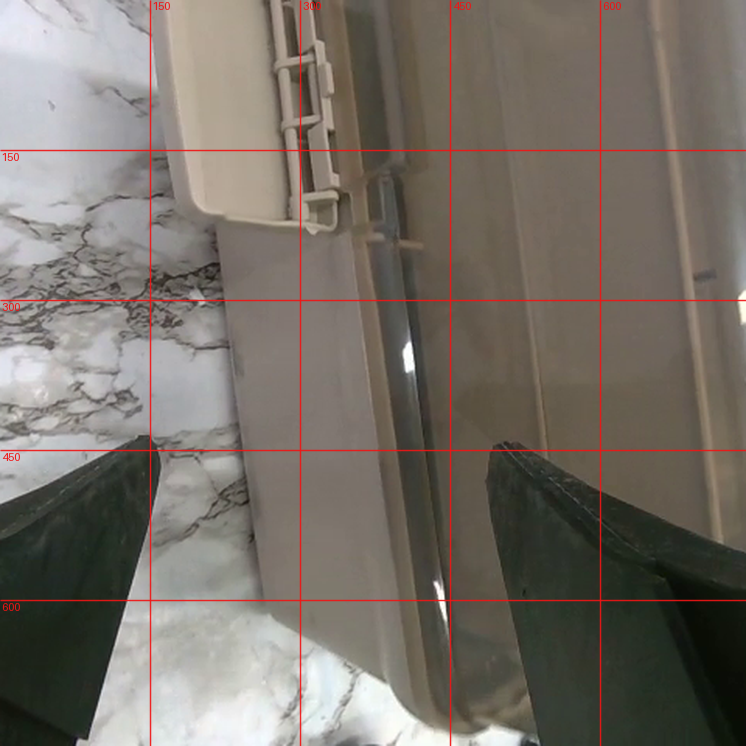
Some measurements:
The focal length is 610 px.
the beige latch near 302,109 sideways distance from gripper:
left by 0.4 inches
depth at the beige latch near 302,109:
7.7 inches
